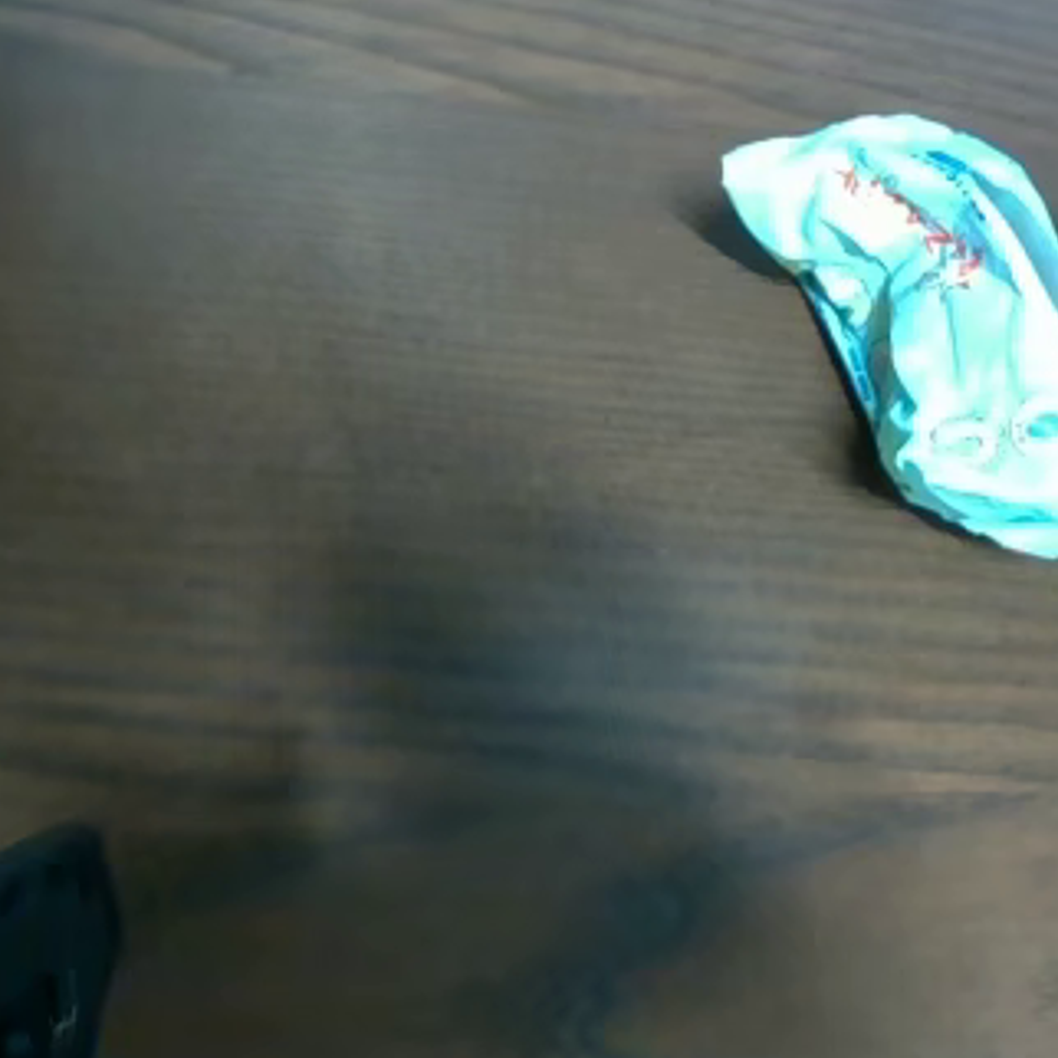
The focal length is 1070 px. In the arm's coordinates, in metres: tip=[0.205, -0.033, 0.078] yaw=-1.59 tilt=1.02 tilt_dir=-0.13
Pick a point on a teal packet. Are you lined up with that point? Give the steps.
Teal packet: at (892, 211)
Going straight down, the gripper lands at: (502, 1005)
Error right in the image ≈ 0.068 m
Error up in the image ≈ 0.151 m
Image right, in the arm's axes = (cos(yaw), sin(yaw)) = (cos(-1.59), sin(-1.59)) = (-0.019, -1.000)
Image up, in the arm's axes = (-sin(yaw), cos(yaw)) = (1.000, -0.019)
Move = error right * image right + error up * image up = 0.068 * (-0.019, -1.000) + 0.151 * (1.000, -0.019) = (0.150, -0.071) m
Goal = tip + move = (0.205, -0.033) + (0.150, -0.071) = (0.355, -0.104) m
Length of the move = sqrt(0.150^2 + (-0.071)^2) = 0.166 m
Lined up (within 0.02 m)? 0.166 >= 0.02, so no
